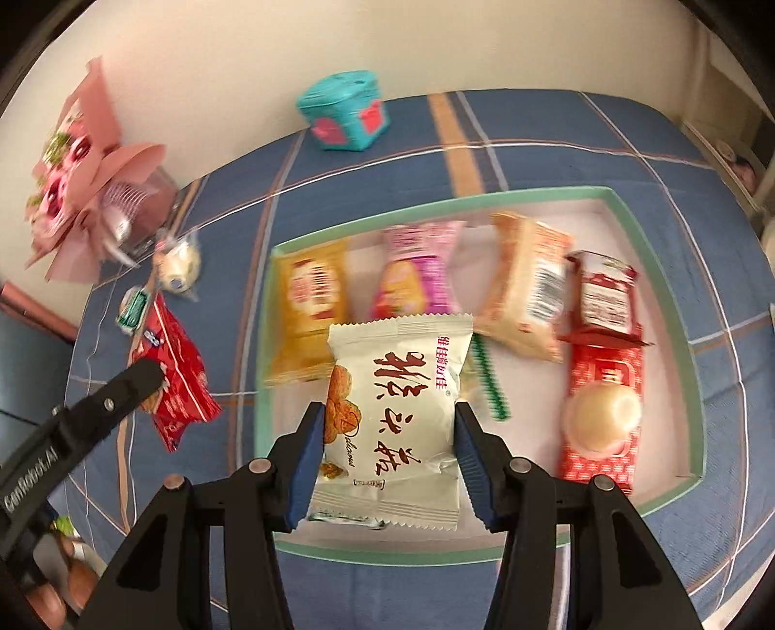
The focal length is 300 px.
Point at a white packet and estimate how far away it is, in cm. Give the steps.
Pixel: (394, 388)
Endpoints: (326, 412), (453, 421)
Apparent size = sqrt((453 - 326)^2 + (421 - 412)^2) = 127 px
Actual size ≈ 4.9 cm
Distance from the camera = focal length * actual size / apparent size = 300 * 4.9 / 127 = 11.6 cm
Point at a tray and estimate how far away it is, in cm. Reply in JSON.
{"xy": [545, 394], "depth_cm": 16.5}
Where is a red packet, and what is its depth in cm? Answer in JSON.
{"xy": [184, 401], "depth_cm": 12.0}
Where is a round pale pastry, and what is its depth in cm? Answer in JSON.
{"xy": [604, 412], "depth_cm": 11.4}
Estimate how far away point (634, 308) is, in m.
0.136
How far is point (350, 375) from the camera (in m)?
0.117
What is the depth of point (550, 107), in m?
0.262
